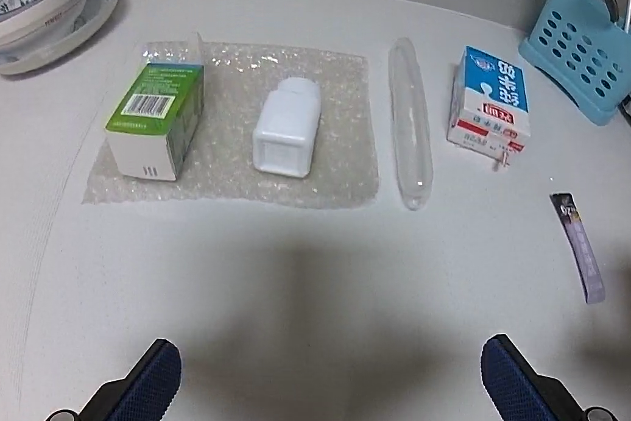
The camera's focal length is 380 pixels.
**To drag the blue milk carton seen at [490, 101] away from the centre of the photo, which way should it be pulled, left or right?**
right

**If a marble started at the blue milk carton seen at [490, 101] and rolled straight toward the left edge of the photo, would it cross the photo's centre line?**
yes

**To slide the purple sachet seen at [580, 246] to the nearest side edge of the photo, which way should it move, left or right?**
right

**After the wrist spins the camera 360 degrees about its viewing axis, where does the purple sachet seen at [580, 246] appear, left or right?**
right

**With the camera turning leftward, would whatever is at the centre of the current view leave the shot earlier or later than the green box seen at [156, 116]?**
earlier

